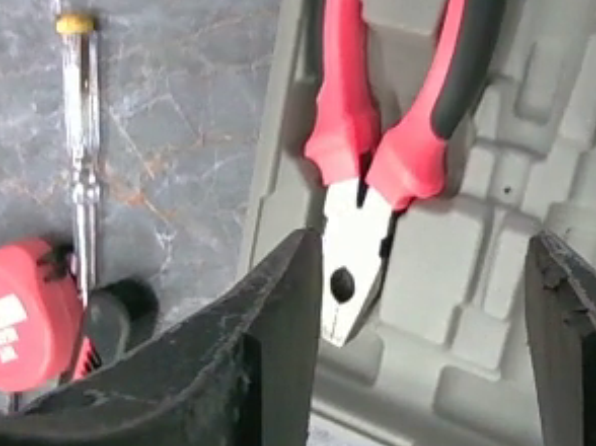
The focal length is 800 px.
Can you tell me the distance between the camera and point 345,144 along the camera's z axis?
0.243 m

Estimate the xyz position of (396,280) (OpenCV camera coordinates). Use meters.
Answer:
(0.032, 0.018, 0.253)

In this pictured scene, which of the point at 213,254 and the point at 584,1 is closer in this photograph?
the point at 584,1

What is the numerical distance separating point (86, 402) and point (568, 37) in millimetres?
185

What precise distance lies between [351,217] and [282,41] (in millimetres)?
59

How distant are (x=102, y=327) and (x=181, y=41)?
114mm

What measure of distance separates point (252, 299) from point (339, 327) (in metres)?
0.161

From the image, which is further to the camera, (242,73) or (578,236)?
(242,73)

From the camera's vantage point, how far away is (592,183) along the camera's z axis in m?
0.218

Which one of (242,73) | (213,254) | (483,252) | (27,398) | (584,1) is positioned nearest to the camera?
(584,1)

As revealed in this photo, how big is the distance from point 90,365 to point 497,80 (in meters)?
0.203

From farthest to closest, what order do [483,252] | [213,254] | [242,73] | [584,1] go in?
[213,254], [242,73], [483,252], [584,1]

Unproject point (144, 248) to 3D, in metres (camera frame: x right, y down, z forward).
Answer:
(-0.059, 0.009, 0.328)

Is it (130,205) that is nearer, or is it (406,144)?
(406,144)

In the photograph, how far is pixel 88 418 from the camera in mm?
73

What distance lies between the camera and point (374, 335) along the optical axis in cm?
28.1

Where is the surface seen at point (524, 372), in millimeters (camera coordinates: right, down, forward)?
(73, 48, 254)

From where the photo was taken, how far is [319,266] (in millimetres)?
152

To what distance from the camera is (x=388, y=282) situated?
0.255 m

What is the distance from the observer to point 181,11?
0.962ft

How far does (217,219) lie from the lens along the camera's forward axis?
307 millimetres

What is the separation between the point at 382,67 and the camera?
0.816 feet

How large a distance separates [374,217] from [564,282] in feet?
0.453
